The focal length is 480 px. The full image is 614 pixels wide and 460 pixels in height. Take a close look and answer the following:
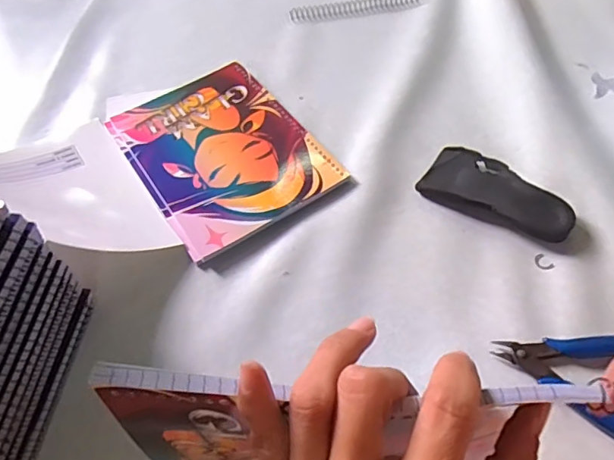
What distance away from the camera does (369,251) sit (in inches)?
15.12

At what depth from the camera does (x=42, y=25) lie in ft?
1.82

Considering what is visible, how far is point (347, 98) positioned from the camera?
0.48 meters

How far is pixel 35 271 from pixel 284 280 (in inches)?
6.75

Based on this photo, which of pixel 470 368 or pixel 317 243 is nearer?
pixel 470 368

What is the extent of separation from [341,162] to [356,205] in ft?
0.17

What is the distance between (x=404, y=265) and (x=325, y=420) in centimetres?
22.3

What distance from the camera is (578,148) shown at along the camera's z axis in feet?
1.41

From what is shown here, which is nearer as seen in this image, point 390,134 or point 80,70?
point 390,134

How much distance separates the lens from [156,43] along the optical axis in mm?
554

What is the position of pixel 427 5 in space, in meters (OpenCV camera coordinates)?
(0.141, -0.262, 0.566)

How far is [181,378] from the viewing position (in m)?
0.19

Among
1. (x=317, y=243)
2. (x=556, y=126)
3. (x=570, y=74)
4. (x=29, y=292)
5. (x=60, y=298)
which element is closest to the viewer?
(x=29, y=292)

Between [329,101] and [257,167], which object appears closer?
[257,167]

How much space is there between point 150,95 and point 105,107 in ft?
0.16

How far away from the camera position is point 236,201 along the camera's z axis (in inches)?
15.89

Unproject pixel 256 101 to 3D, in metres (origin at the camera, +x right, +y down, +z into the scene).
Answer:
(-0.050, -0.126, 0.470)

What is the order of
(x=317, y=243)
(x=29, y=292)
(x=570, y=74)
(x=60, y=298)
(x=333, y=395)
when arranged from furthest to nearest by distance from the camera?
(x=570, y=74), (x=317, y=243), (x=60, y=298), (x=29, y=292), (x=333, y=395)

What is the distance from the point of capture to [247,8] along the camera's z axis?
1.881 ft

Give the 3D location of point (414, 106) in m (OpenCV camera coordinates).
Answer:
(0.105, -0.121, 0.475)

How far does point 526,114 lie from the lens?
1.507 feet

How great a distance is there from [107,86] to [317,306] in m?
0.35

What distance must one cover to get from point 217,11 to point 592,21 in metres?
0.43
